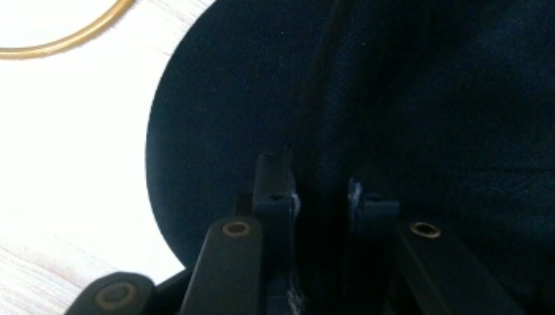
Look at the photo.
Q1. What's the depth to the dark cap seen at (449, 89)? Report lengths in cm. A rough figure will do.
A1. 13 cm.

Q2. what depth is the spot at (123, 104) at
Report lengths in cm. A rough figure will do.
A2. 17 cm.

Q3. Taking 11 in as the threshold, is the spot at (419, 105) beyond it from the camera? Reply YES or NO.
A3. NO.

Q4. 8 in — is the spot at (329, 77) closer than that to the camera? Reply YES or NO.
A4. YES.

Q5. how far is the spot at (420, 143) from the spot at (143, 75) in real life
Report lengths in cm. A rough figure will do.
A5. 13 cm.

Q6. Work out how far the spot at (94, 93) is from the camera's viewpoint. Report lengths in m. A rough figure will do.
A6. 0.17 m.

